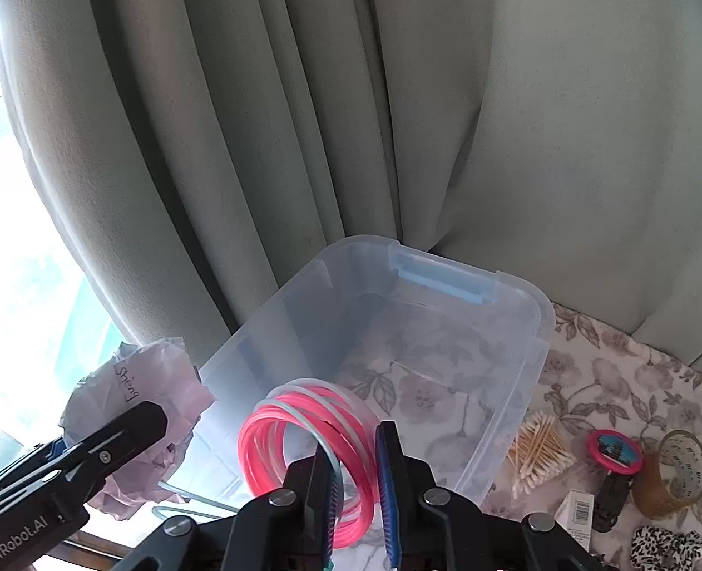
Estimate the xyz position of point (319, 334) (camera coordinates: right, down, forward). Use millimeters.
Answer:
(-30, 47, 323)

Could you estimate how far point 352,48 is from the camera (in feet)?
0.956

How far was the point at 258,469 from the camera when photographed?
0.126 m

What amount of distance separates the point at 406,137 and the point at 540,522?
391 mm

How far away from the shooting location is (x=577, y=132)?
9.39 inches

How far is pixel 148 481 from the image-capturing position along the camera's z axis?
119 mm

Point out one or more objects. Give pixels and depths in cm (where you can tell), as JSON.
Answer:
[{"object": "spotted scrunchie", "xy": [667, 555]}, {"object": "paper", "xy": [144, 377], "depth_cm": 13.3}, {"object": "container", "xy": [518, 288], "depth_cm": 23.2}, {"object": "flowered tablecloth", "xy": [623, 371], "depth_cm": 31.3}, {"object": "grey curtain", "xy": [400, 115], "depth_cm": 35.4}, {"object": "tape roll", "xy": [673, 475]}]

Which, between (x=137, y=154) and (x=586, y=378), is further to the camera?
(x=586, y=378)

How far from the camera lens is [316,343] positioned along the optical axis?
0.325 m

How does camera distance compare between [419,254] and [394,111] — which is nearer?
[419,254]

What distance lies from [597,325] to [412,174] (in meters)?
0.305

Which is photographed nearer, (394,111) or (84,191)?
(84,191)

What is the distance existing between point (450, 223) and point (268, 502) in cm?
42.1

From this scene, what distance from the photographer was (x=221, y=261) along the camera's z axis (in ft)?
0.827

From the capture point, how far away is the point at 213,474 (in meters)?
0.263

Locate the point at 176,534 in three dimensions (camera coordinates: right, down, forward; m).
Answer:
(-0.039, 0.053, 0.053)

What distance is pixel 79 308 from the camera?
0.760 metres

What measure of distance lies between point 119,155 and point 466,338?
30.8cm
